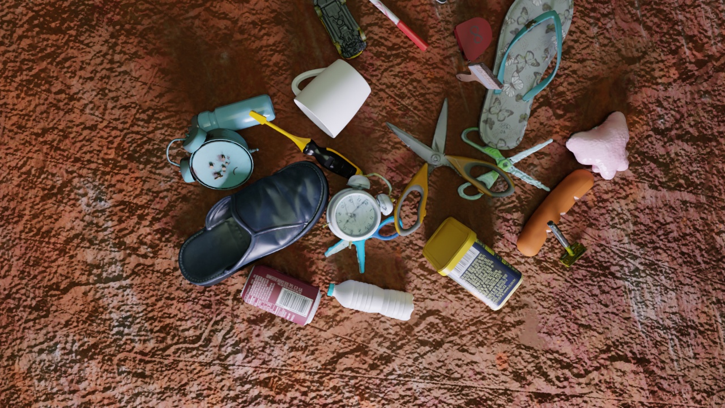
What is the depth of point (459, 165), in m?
0.80
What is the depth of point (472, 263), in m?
0.74
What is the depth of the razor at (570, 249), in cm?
81.6
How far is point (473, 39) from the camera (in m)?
0.78
